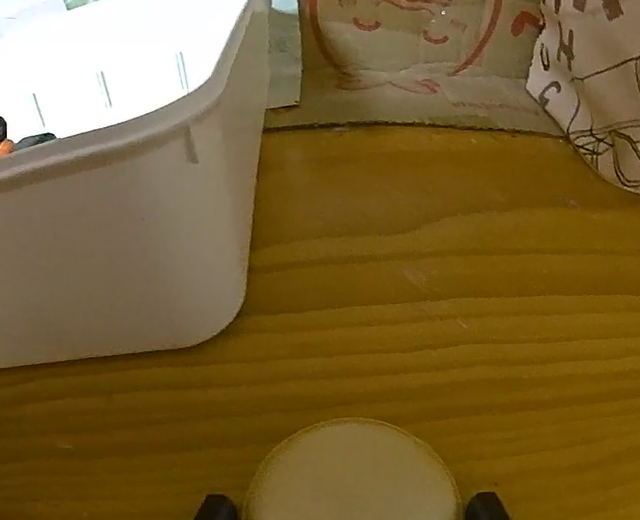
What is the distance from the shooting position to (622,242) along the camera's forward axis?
192 millimetres

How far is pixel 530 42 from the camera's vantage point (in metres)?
0.303

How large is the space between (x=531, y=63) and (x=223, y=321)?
30.0 centimetres

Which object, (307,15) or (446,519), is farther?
(307,15)

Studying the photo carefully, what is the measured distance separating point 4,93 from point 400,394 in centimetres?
35.5

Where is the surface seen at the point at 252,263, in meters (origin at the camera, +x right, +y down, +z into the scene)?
(-0.026, 0.001, 0.186)

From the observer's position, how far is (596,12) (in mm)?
197

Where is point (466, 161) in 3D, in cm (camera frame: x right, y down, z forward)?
(7.4, -5.4, 23.8)

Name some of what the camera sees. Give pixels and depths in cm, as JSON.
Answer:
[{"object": "round beige case", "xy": [349, 518], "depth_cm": 9.7}]

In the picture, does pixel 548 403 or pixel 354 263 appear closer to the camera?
pixel 548 403

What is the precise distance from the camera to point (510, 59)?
0.313 metres

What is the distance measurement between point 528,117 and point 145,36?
0.253 meters

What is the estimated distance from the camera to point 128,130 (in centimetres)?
9.3

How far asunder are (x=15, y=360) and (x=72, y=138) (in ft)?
0.332

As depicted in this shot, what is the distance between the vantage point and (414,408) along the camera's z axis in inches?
5.35

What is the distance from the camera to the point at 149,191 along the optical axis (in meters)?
0.104

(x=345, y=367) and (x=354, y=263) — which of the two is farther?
(x=354, y=263)

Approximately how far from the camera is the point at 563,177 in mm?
230
